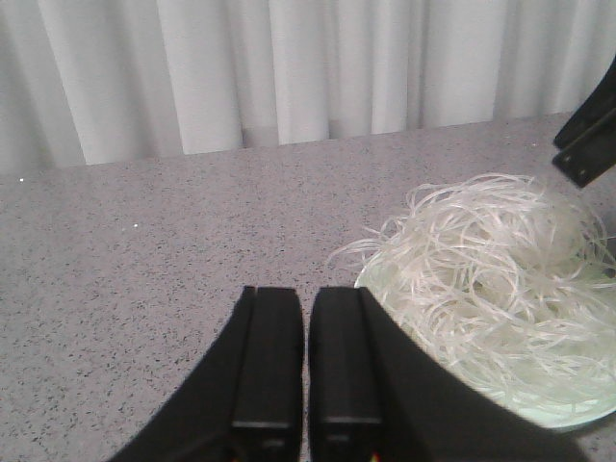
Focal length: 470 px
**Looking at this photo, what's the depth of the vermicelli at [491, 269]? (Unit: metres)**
Around 0.277 metres.

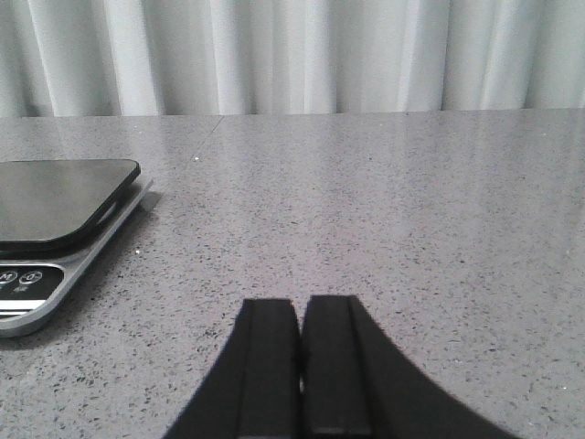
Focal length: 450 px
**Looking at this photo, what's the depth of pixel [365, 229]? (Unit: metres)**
Around 0.346 metres.

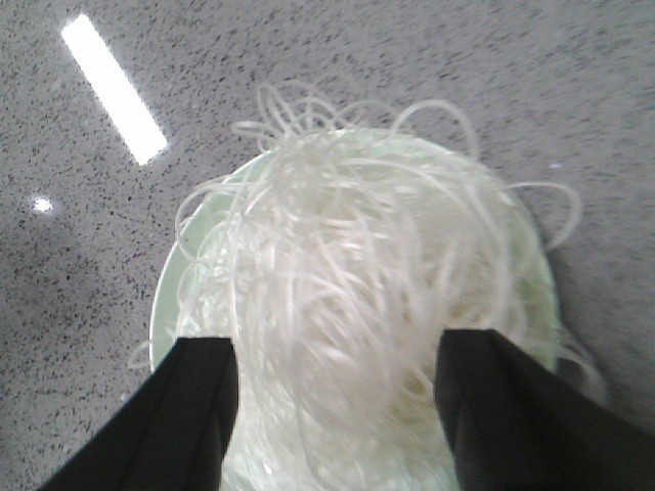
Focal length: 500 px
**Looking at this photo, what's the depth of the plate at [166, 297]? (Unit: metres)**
Around 0.251 metres.

